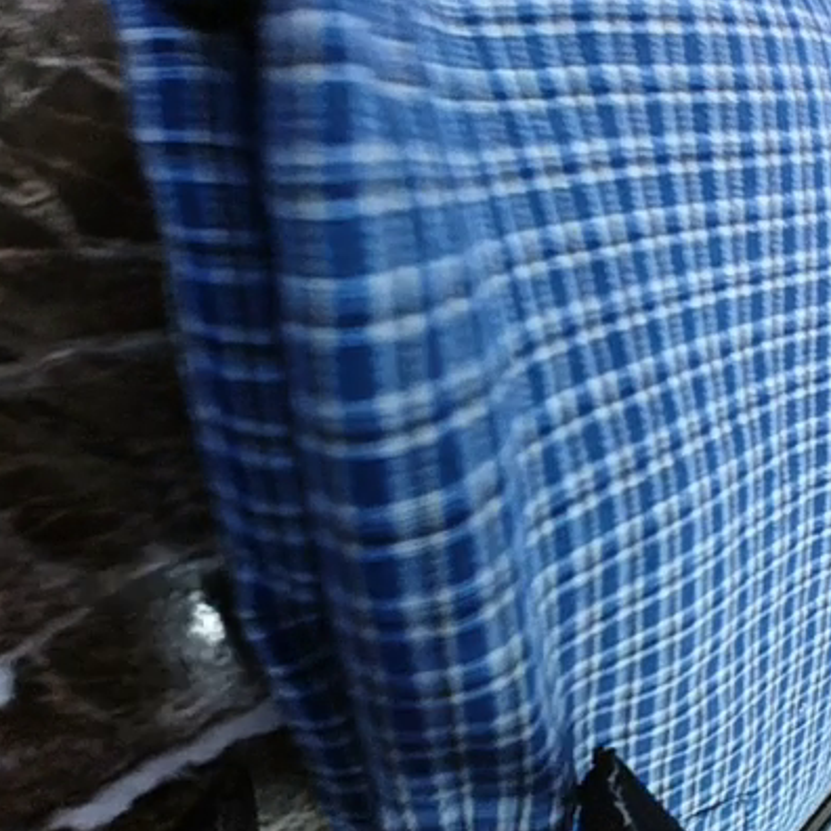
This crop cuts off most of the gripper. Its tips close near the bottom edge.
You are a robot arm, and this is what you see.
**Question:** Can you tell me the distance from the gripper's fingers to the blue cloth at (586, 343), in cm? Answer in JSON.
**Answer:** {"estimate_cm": 6.6}

